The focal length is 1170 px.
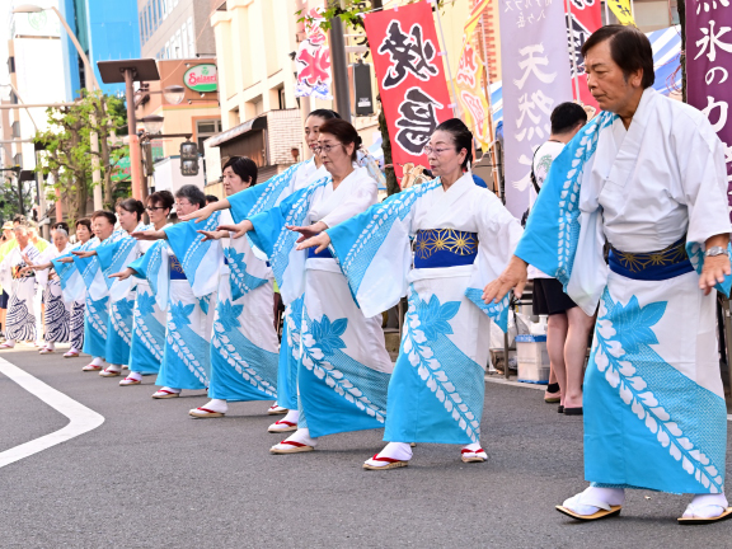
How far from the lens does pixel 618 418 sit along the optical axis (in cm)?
418

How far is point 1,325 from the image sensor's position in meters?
22.7

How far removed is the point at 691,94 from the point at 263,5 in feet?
88.6

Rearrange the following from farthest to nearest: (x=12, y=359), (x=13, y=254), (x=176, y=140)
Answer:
(x=176, y=140) > (x=13, y=254) > (x=12, y=359)

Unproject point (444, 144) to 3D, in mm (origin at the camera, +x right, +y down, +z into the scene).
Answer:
(395, -658, 5890)

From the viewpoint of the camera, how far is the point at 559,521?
431cm

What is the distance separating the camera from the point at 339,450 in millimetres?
6448

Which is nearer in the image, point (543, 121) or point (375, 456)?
point (375, 456)

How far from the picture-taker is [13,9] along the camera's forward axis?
26177mm

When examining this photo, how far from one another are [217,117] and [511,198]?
122ft

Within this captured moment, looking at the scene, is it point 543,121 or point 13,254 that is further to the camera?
point 13,254

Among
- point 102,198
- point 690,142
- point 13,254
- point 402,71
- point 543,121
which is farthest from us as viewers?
point 102,198

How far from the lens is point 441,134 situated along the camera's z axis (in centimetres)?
592

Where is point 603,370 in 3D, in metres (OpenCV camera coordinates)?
(0.86, 0.35, 4.25)

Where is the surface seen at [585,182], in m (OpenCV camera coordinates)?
(0.83, -0.35, 4.39)

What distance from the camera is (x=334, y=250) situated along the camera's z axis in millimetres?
6140

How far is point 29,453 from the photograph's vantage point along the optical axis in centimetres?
679

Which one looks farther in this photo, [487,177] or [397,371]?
[487,177]

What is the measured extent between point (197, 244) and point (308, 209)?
8.29 feet

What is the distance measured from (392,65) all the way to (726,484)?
728 cm

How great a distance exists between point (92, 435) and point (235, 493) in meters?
2.61

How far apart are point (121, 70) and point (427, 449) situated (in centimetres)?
1722

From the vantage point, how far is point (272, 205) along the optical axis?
7599mm
